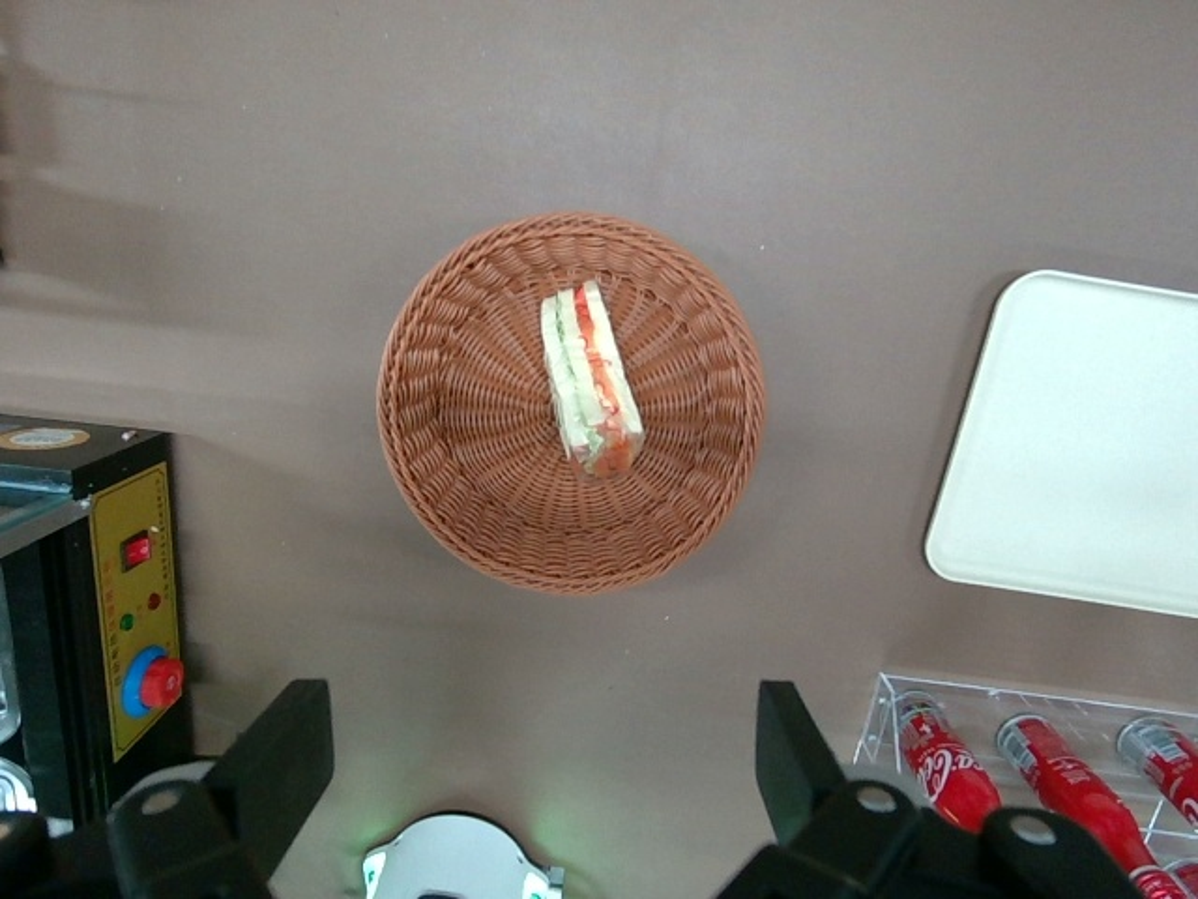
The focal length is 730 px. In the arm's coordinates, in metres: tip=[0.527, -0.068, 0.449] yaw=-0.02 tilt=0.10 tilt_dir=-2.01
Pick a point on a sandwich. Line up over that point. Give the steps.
Sandwich: at (592, 377)
Where the gripper would land: (601, 414)
Error right in the image ~ -0.007 m
Error up in the image ~ 0.021 m
Image right, in the arm's axes = (cos(yaw), sin(yaw)) = (cos(-0.02), sin(-0.02)) = (1.000, -0.020)
Image up, in the arm's axes = (-sin(yaw), cos(yaw)) = (0.020, 1.000)
Move = error right * image right + error up * image up = -0.007 * (1.000, -0.020) + 0.021 * (0.020, 1.000) = (-0.007, 0.021) m
Goal = tip + move = (0.527, -0.068) + (-0.007, 0.021) = (0.520, -0.047) m
Length of the move = sqrt((-0.007)**2 + 0.021**2) = 0.022 m
Lined up before the move (within 0.02 m)? 0.022 >= 0.02, so no
